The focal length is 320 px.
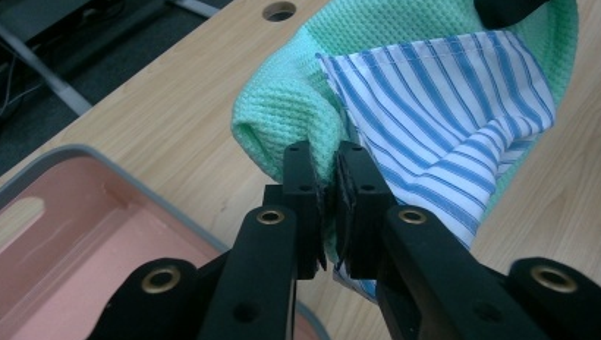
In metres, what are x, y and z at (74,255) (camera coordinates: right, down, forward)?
(-0.207, 0.078, 0.286)

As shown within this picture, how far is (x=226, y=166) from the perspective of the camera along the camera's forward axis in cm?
32.7

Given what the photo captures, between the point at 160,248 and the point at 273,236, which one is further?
the point at 160,248

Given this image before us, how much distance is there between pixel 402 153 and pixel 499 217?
0.199 m

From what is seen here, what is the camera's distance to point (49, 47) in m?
1.680

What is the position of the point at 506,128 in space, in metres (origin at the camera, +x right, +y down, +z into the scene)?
(0.084, -0.017, 0.128)

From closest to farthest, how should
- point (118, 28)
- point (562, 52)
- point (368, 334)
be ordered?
point (562, 52), point (368, 334), point (118, 28)

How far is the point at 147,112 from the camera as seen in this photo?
1.261ft

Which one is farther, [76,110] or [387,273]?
[76,110]

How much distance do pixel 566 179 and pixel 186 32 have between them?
171.2 cm

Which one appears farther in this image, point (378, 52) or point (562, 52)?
point (562, 52)

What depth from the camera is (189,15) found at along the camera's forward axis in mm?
1697

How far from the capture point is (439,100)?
5.09 inches

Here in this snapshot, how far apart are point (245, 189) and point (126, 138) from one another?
167 mm

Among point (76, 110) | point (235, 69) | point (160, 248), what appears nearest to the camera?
point (160, 248)

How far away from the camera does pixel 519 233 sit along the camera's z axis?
0.835 ft

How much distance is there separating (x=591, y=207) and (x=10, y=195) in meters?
0.456

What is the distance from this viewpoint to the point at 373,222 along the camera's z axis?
0.263 feet

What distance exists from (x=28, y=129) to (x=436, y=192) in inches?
70.70

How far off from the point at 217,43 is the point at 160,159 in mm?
193

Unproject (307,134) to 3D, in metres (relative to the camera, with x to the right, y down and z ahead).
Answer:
(0.002, -0.012, 0.107)

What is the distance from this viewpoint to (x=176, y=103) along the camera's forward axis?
38.5 centimetres

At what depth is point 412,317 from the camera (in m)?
0.068
